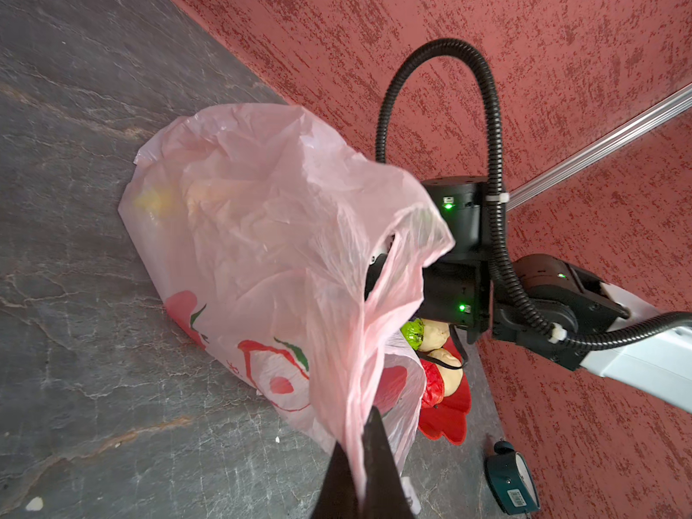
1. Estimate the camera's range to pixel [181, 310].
Around 0.229m.
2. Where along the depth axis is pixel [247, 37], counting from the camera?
Around 0.508m.
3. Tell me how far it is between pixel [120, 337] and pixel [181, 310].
Around 0.045m.
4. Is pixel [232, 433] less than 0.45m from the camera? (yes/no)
Yes.
